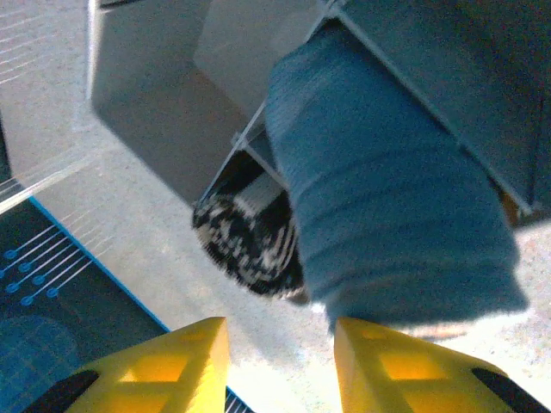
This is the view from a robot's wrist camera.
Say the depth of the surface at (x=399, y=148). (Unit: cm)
8.6 cm
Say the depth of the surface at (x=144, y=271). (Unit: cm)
55.9 cm
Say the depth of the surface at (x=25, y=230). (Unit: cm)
70.0 cm
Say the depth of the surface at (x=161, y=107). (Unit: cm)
19.2 cm
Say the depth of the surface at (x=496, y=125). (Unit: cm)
9.5 cm
